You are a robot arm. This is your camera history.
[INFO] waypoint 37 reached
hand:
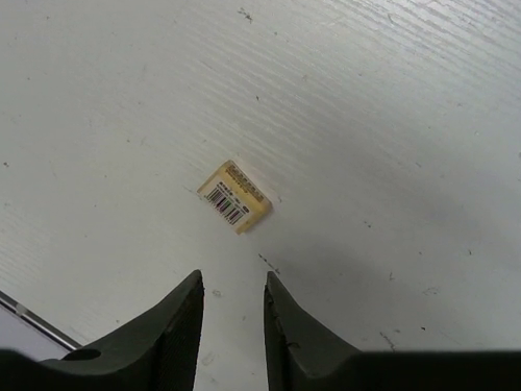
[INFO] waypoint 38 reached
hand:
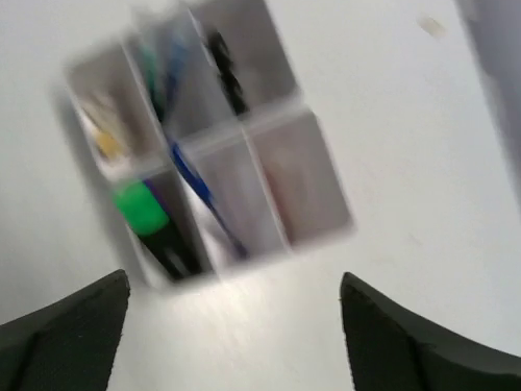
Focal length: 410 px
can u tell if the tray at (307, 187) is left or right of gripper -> In the photo, the tray at (307, 187) is found to the right of the gripper.
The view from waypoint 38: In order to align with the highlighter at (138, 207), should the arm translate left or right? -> Measured against the claw, the highlighter at (138, 207) lies left.
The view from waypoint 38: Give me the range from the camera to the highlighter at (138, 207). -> The highlighter at (138, 207) sits 28.9 centimetres from the camera.
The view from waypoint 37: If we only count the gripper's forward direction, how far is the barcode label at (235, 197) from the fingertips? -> The gripper's remaining advance to be level with the barcode label at (235, 197) is 6.4 centimetres.
